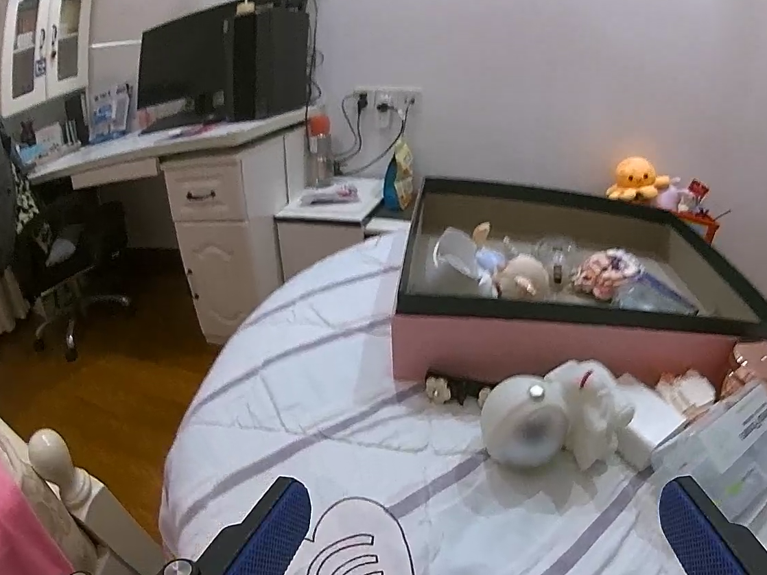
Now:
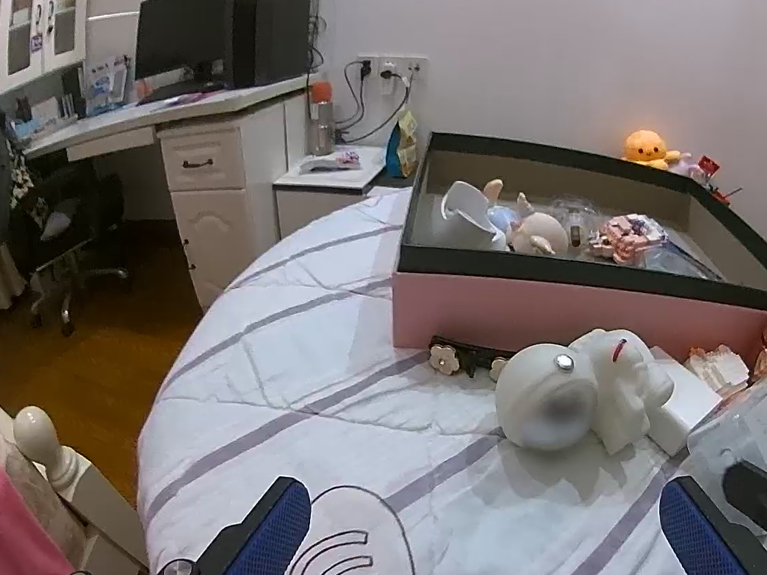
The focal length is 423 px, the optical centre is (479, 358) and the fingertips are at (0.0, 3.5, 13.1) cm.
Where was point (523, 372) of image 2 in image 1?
[502, 401]
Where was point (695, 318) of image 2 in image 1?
[663, 347]
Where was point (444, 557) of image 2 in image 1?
[437, 555]
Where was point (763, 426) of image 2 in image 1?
[718, 442]
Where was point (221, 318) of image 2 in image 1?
[238, 353]
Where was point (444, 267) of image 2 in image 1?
[437, 310]
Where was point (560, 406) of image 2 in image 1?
[532, 429]
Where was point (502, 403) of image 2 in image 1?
[486, 427]
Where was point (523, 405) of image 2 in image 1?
[503, 428]
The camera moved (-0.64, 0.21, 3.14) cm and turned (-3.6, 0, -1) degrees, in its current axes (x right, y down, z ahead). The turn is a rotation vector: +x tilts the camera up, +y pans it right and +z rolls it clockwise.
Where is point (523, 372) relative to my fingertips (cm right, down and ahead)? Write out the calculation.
Match in image 1: (502, 401)
Lens distortion: small
Corrected for the turn = (502, 401) rotated by (3.6, 0, 1) degrees = (501, 375)
Parallax in x = 501 - 523 = -22 px
Pixels from centre = 501 - 479 = 22 px
Depth = (focal length * move right - pixels from centre * move ahead) / parallax = (423 * (-0.64) - 22 * 3.14) / (-22) = (-270.72 - 69.08) / (-22) = -339.8 / (-22) = 15.4 cm
Right of the camera = (x - centre x) * depth / focal length = (523 - 479) * 15.4 / 423 = 1.6 cm
Down from the camera = (y - centre y) * depth / focal length = (372 - 358) * 15.4 / 423 = 0.5 cm
Offset = (right, down, depth) - fingertips = (1.6, 0.5, 15.4) - (0.0, 3.5, 13.1) = (1.6, -3.0, 2.3) cm
Would the fingertips close on that exact spot? no
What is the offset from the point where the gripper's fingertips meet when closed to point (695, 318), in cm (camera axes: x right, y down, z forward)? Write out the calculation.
Match in image 1: (663, 347)
Lens distortion: too large to triangulate
Estimated depth ≈ 21.7 cm
Right of the camera ≈ 12.2 cm
Down from the camera ≈ -2.2 cm
Offset = (right, down, depth) - fingertips = (12.2, -2.2, 21.7) - (0.0, 3.5, 13.1) = (12.2, -5.7, 8.6) cm
Would the fingertips close on that exact spot? no
